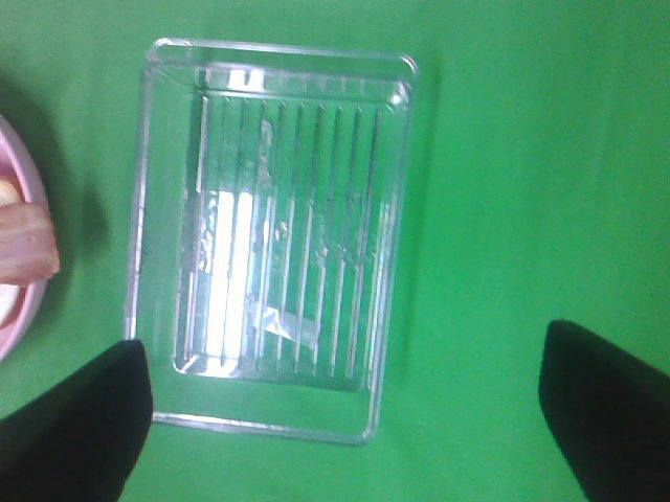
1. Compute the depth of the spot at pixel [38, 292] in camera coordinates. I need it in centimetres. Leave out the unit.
29.2
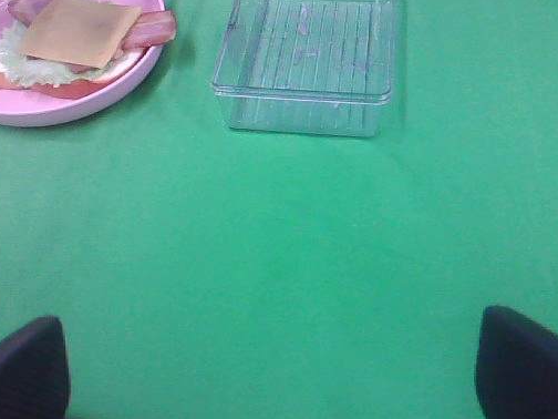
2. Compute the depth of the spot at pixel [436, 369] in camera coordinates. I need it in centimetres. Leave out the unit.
31.8
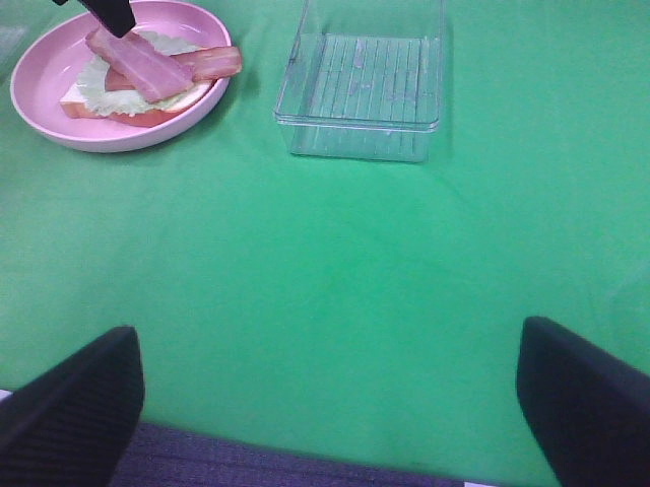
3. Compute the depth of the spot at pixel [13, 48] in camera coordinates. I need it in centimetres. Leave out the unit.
54.3
